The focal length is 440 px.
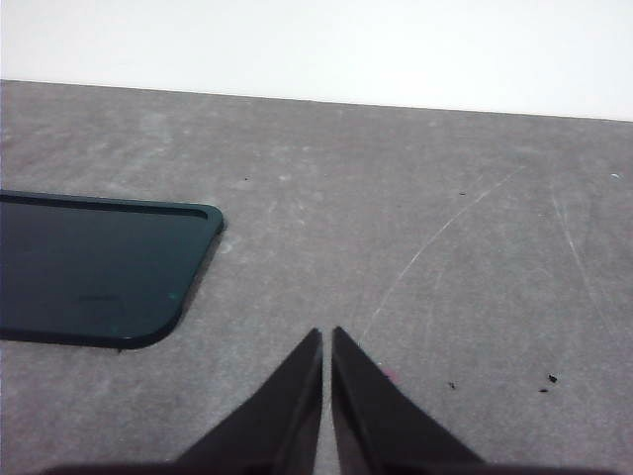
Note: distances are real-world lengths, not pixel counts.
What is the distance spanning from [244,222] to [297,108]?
0.31 metres

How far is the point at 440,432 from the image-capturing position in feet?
0.24

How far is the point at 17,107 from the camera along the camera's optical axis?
23.35 inches

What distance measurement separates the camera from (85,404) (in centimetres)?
23.2

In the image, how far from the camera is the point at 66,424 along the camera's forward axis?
0.22 meters

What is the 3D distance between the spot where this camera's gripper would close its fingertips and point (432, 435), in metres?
0.05

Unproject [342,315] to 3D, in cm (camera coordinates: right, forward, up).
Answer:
(1.2, 29.5, -5.2)

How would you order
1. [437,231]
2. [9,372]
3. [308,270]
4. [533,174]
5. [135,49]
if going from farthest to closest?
[135,49]
[533,174]
[437,231]
[308,270]
[9,372]

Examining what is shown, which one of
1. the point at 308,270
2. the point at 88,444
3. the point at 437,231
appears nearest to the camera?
the point at 88,444

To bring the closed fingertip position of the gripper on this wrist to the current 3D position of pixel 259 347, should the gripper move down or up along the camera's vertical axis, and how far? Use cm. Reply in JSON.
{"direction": "down", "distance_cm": 3.8}

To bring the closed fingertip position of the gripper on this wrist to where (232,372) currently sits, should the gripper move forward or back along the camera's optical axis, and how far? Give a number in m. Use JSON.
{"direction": "forward", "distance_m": 0.130}

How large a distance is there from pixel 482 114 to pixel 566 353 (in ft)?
1.54

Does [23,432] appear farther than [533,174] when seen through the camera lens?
No

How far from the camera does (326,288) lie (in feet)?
1.04

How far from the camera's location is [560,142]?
58.1cm

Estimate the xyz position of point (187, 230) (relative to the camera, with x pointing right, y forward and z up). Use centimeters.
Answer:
(-11.2, 36.6, 0.5)

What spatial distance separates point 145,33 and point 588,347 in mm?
663

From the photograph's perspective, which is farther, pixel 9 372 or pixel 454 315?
pixel 454 315

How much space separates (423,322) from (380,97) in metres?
0.46

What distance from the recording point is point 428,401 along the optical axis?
242 millimetres

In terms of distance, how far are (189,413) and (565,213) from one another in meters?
0.37

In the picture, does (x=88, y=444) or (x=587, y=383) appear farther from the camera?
(x=587, y=383)

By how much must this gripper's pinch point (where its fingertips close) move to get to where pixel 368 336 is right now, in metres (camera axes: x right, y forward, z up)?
(0.027, 0.156, -0.033)

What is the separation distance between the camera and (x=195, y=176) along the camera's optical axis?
452 millimetres

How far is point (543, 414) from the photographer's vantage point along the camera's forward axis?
0.24 meters

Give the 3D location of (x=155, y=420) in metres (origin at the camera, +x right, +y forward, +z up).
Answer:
(-0.085, 0.227, -0.093)

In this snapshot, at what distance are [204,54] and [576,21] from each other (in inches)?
20.24
